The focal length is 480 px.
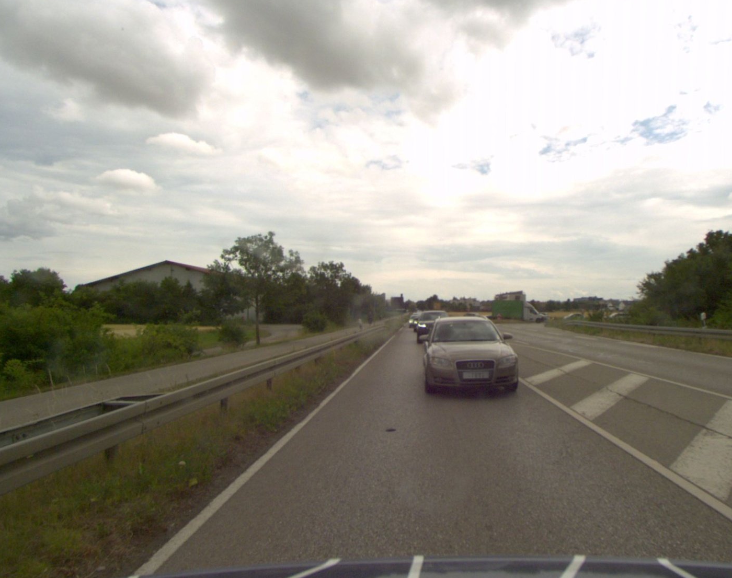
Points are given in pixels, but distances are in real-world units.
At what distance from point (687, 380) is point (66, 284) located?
76684 millimetres

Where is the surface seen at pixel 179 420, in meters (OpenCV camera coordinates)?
(-1.94, 1.41, 5.24)

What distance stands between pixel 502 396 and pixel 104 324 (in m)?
11.9

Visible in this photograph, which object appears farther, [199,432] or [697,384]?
[697,384]

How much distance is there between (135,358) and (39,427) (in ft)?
31.8

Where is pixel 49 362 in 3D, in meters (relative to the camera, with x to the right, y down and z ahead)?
(-8.15, 1.98, 13.43)

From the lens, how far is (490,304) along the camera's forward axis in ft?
219

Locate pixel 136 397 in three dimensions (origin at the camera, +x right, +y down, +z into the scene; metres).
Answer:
(-4.80, 2.37, 10.66)

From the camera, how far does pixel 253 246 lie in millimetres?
29625

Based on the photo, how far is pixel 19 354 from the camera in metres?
13.1

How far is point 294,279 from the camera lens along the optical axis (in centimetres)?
2896

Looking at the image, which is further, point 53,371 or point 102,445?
point 53,371

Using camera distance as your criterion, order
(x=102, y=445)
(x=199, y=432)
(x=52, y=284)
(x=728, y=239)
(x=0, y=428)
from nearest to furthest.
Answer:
(x=102, y=445)
(x=199, y=432)
(x=0, y=428)
(x=728, y=239)
(x=52, y=284)

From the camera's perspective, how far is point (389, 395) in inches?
378

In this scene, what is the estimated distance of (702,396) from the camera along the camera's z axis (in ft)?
25.9

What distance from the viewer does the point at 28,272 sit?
70.4 meters

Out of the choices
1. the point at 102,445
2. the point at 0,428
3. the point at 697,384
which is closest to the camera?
the point at 102,445

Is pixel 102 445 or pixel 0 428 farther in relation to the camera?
pixel 0 428

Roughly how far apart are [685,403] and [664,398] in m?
0.49

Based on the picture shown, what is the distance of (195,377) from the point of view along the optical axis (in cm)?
1395

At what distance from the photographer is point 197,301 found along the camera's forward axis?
6511 cm

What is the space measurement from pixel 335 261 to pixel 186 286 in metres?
20.7

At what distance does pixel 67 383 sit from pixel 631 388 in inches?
533
